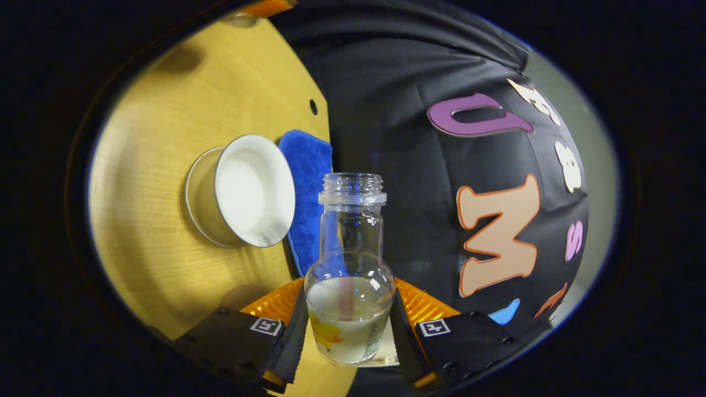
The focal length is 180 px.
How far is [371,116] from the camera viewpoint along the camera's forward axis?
48.6 cm

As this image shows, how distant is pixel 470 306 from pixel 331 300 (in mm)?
556

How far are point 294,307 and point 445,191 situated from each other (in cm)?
46.7

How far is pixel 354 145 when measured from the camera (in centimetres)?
51.7

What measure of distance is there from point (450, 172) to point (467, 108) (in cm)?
26.4

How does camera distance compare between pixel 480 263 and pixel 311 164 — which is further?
pixel 480 263

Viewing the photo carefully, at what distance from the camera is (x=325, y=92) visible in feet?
1.614

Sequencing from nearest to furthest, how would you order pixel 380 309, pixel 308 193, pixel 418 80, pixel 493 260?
1. pixel 380 309
2. pixel 308 193
3. pixel 493 260
4. pixel 418 80

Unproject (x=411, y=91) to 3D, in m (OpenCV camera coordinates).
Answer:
(0.186, -0.409, 0.437)

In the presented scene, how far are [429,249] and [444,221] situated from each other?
0.096m

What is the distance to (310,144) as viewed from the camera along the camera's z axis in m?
0.326

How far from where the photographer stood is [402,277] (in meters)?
0.446

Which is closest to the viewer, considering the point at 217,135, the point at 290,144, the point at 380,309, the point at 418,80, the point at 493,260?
the point at 380,309

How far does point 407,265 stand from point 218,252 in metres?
0.450

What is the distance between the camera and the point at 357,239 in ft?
0.329

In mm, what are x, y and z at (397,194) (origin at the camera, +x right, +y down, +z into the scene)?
(121, -28, 477)

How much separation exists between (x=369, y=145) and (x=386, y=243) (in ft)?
1.088

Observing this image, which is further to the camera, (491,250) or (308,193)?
(491,250)

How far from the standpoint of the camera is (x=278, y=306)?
3.43 inches

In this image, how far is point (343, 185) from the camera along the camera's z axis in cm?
9.6

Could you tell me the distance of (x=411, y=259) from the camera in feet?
1.464

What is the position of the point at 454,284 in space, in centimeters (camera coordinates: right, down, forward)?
(29.0, 26.6, 39.9)

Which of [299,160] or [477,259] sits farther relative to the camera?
[477,259]
